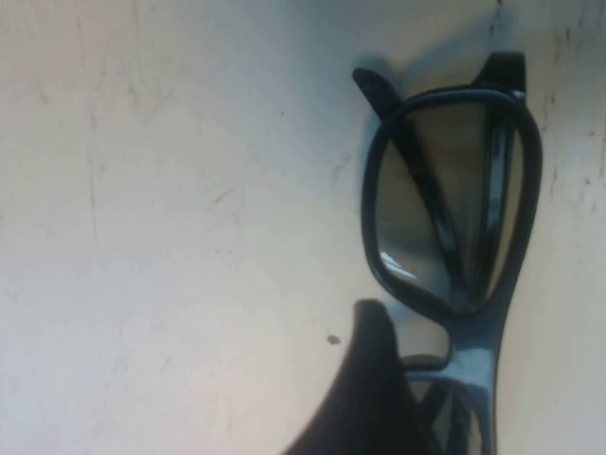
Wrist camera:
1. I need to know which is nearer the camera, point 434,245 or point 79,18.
point 79,18
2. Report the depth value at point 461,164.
0.176 m
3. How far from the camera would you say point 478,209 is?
0.180 m
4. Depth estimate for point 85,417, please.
0.189 m
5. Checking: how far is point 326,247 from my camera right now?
0.180 m
